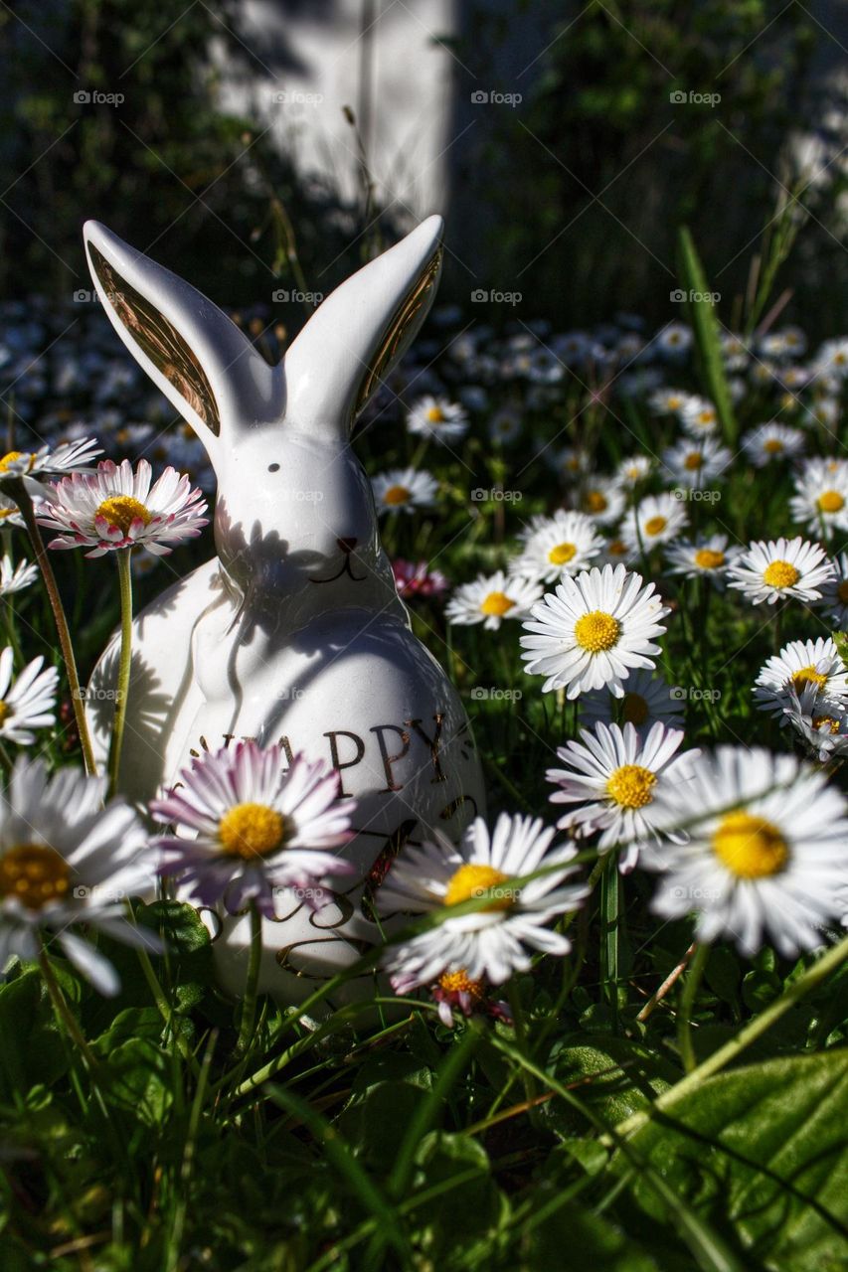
Measure the flower stem located at x=58, y=618 to the ceramic bunny figurine located at x=288, y=585, straight line. Answer in millimetres. No need to be exact. Just the number.
30

How wide is the daisy flower located at x=497, y=917, for grasping purposes (millimetres)? No need to be exact. Just the number.
24

Measure the width of the green leaf located at x=706, y=332 from the image. Answer in millimetres. No need to be exact. Just the number.
6

What's the camera depth reading for the daisy flower located at x=497, y=917 (millimetres)? No need to be exact. Just the number.
182

Can you tell how far the flower stem located at x=58, y=618 is from the camera (millimetres)? No need to be exact. Just the number.
212

